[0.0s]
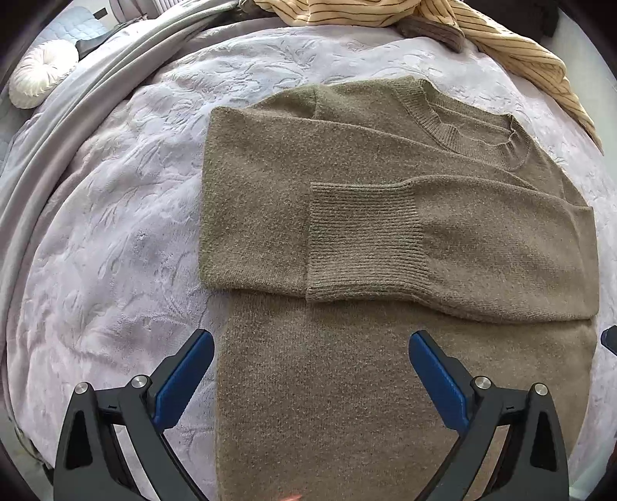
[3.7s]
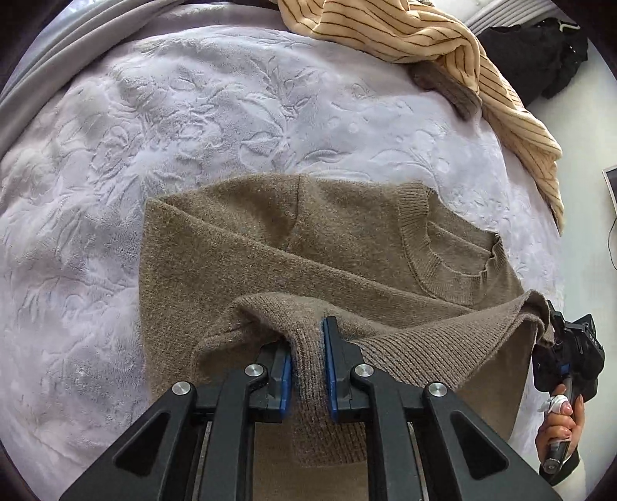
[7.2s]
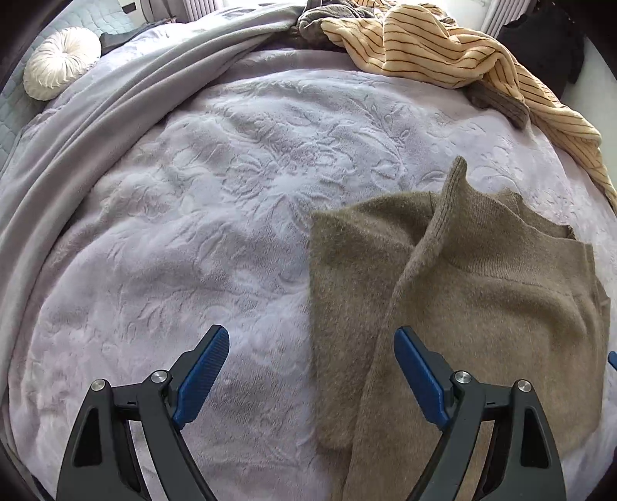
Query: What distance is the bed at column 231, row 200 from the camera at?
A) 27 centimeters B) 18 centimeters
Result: B
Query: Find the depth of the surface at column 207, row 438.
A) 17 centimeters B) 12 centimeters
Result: B
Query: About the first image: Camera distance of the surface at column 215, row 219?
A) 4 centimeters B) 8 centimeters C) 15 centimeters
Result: C
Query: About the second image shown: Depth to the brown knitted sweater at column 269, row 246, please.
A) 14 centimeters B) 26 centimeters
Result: A
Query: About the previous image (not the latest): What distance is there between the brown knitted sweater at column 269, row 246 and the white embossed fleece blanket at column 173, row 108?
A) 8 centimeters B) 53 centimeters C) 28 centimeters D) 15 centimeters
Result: D
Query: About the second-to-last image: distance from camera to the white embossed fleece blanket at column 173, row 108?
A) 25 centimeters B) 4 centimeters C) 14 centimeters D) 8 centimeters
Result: C
